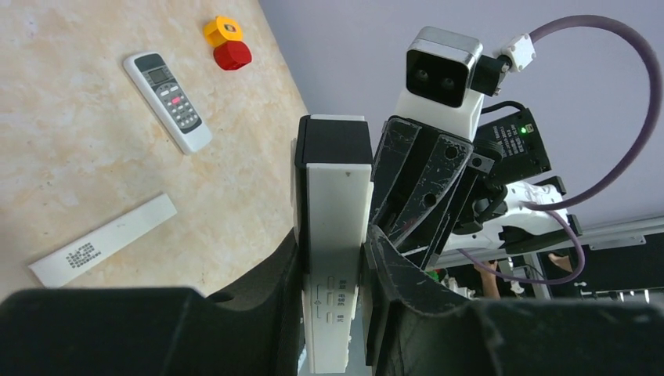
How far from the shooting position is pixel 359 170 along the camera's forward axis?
3.64 inches

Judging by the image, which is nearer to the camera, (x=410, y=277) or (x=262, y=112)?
(x=410, y=277)

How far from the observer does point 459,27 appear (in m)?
0.695

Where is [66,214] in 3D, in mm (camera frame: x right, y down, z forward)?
(-250, 24, 308)

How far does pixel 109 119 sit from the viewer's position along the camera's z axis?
0.368 m

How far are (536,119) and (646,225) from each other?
1.173ft

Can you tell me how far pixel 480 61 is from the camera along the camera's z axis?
0.668 ft

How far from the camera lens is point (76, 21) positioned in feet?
1.192

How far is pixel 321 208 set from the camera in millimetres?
101

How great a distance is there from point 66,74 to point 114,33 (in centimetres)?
9.3

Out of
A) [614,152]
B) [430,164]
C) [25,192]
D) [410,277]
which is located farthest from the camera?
[614,152]

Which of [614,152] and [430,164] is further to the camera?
[614,152]

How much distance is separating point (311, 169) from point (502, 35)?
2.436 ft

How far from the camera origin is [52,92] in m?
0.324

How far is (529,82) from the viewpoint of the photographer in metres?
0.696

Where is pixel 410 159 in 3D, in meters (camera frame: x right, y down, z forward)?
(0.050, -0.019, 0.230)

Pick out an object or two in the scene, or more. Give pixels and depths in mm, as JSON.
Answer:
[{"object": "red block", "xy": [232, 55], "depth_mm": 550}, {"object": "remote control", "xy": [168, 101], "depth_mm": 426}]

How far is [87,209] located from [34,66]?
0.468 ft
